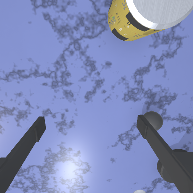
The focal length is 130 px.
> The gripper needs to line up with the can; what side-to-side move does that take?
right by 5.2 centimeters
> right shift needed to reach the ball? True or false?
true
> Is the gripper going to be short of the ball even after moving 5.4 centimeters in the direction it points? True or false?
true
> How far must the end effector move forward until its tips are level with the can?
2.5 centimeters
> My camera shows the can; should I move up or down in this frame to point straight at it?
up
